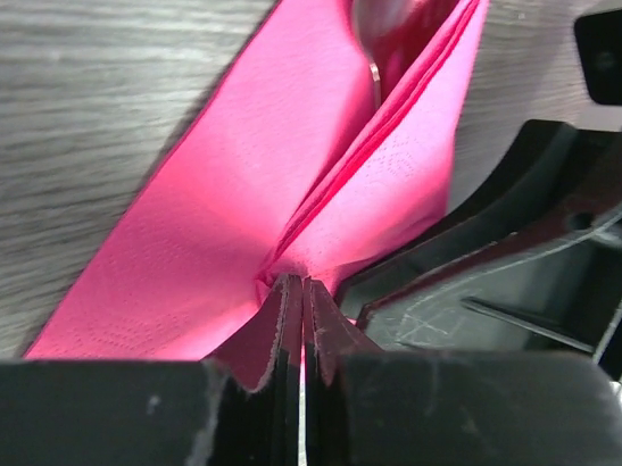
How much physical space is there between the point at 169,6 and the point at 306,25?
0.121ft

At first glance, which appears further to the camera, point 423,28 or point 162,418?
point 423,28

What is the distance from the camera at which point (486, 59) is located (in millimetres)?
178

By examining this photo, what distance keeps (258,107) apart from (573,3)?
0.588 feet

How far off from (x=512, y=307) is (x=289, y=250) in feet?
0.27

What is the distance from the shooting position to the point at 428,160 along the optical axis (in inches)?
6.35

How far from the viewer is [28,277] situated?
98 mm

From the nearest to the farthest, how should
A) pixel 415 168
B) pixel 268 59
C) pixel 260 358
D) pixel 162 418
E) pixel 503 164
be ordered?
pixel 162 418 → pixel 260 358 → pixel 268 59 → pixel 415 168 → pixel 503 164

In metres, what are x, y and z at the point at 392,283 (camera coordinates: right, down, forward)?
(0.030, 0.019, 0.166)

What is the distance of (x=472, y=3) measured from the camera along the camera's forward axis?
13.8 centimetres

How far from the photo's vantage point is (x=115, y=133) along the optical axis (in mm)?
96

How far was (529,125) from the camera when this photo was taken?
194 mm

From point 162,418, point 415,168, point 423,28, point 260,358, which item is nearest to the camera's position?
point 162,418

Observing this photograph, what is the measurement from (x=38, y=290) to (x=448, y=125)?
136 mm

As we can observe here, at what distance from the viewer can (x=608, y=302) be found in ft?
0.49

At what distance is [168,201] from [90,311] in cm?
3.3

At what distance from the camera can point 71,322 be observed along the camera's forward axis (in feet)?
0.35

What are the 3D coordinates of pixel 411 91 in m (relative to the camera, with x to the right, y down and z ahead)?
(0.032, -0.045, 0.142)

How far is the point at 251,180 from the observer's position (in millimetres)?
124

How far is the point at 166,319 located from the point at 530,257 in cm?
11.4

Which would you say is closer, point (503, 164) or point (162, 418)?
point (162, 418)

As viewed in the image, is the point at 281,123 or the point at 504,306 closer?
the point at 281,123

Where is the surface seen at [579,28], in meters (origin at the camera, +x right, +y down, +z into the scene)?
(0.115, -0.088, 0.189)
